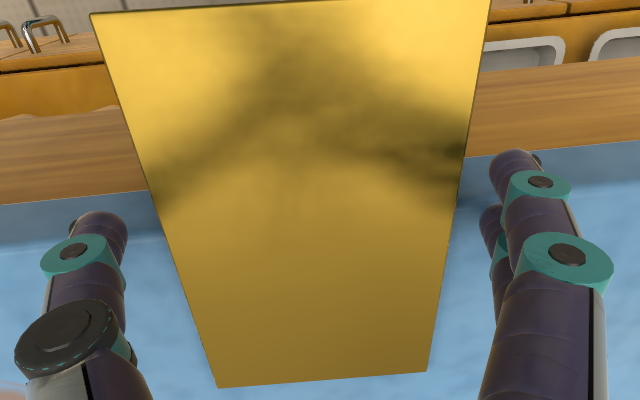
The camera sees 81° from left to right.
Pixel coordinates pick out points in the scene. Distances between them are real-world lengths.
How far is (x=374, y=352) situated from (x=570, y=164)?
0.367 feet

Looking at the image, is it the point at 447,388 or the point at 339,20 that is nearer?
the point at 339,20

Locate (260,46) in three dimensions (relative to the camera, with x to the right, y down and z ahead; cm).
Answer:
(-1.5, -4.0, 9.6)

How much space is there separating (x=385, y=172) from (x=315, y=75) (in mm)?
37

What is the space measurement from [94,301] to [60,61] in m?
0.637

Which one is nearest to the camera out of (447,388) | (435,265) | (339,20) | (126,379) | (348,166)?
(126,379)

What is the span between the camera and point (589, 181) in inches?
5.25

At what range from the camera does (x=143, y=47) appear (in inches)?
3.73

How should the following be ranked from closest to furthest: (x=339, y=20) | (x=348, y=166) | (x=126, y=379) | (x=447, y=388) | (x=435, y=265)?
(x=126, y=379) → (x=339, y=20) → (x=348, y=166) → (x=435, y=265) → (x=447, y=388)

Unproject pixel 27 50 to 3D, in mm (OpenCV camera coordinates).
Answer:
(-498, -255, 637)

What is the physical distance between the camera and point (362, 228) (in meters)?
0.130

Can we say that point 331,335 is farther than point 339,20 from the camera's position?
Yes

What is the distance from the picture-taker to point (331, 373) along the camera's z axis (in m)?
0.174

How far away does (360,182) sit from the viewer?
120mm

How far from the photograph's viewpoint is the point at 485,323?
0.166 meters

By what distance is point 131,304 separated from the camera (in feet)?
0.483

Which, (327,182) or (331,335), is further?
(331,335)

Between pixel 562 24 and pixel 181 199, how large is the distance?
0.648 meters

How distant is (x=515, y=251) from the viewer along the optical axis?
0.079 metres

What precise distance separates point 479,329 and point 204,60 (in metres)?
0.156

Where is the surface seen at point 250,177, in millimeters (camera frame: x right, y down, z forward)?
(-22, -7, 116)

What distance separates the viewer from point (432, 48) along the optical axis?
0.099 m

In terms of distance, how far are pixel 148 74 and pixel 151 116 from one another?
1.2 cm
